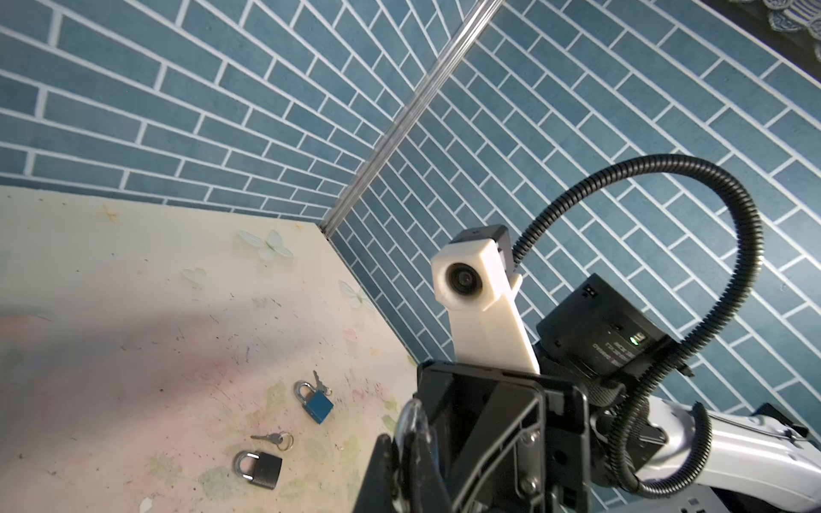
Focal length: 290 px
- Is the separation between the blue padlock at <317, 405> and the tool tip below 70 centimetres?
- yes
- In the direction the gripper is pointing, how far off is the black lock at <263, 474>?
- about 14.8 centimetres
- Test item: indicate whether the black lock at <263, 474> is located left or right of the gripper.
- left
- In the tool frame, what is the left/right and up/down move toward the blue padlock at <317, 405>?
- left by 12.2 centimetres, then down by 27.3 centimetres
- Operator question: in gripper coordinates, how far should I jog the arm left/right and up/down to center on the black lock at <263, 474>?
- left by 15.7 centimetres, then down by 25.4 centimetres
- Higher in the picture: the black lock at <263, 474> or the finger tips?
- the finger tips
